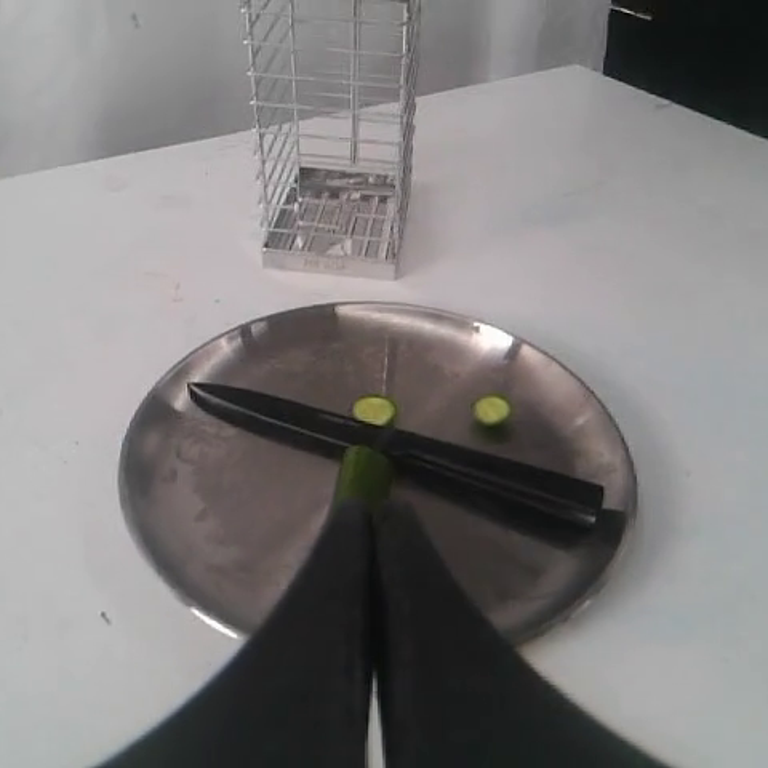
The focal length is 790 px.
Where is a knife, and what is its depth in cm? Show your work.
Position in the image: (452, 471)
Edges: (192, 401), (595, 516)
Size in pixels = sqrt((595 - 192)^2 + (516 - 401)^2) = 419 px
Physical size: about 22.3 cm
Distance from the camera = focal length * physical size / size in pixels = 790 * 22.3 / 419 = 42.0 cm
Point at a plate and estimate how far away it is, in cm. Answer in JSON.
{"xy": [224, 504], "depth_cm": 38.6}
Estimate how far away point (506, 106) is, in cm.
89.7
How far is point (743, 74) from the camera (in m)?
2.451
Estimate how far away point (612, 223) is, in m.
0.662
